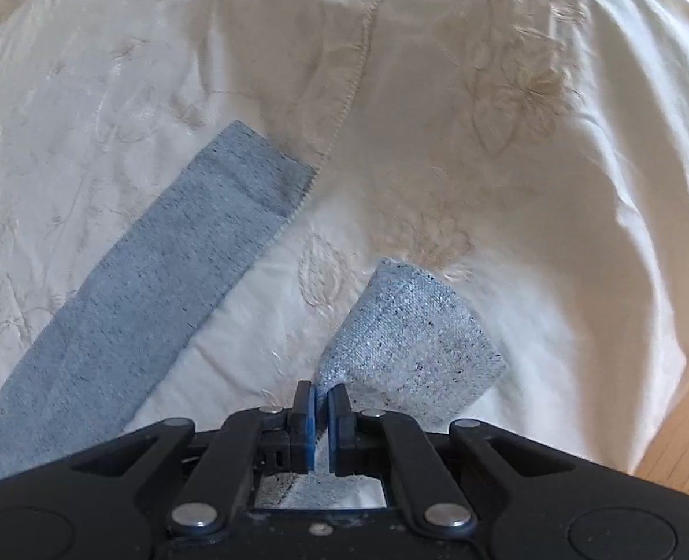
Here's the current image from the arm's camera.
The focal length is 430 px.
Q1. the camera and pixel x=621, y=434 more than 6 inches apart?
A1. yes

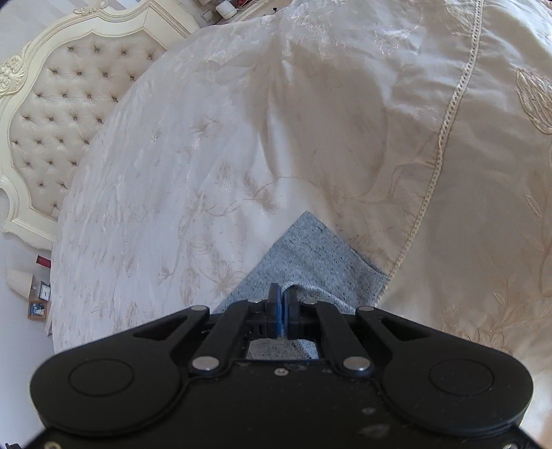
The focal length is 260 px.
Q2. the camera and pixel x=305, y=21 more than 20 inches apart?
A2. no

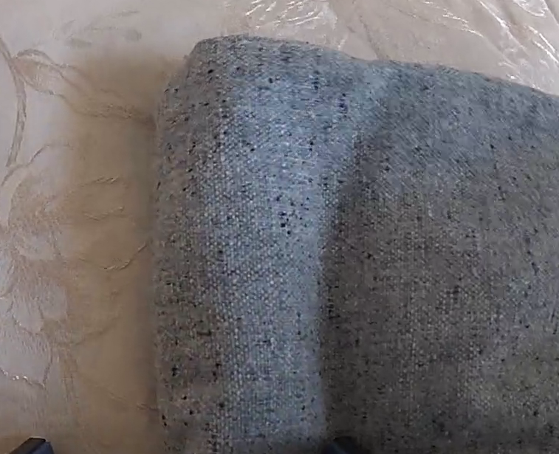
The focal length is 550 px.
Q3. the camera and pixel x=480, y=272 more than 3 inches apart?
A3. yes

